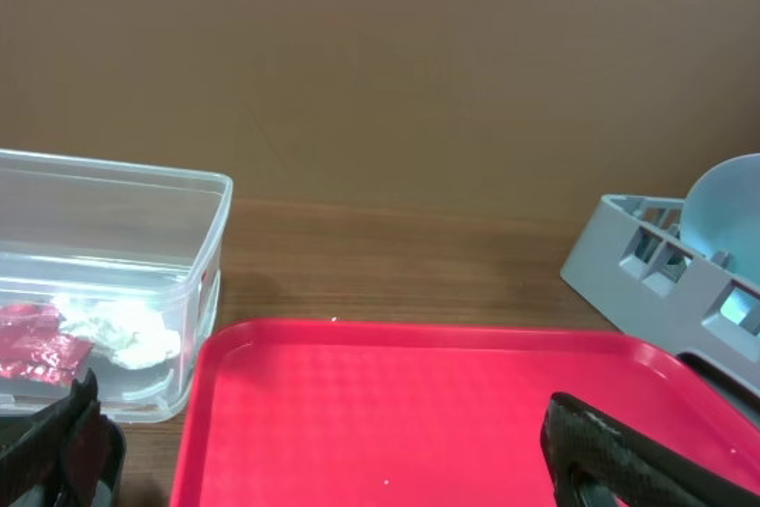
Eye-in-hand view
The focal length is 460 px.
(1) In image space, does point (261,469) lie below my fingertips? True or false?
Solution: True.
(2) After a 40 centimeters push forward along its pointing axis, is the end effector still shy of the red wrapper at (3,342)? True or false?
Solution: False.
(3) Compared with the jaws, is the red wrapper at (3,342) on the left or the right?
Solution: Left.
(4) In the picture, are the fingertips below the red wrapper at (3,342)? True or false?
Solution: True.
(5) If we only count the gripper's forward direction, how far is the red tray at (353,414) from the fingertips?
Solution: Approximately 6.4 inches.
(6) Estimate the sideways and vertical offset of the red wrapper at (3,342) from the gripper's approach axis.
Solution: 8.0 inches left; 4.1 inches down.
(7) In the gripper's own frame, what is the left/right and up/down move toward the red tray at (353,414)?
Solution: 0.8 inches right; 6.5 inches down.
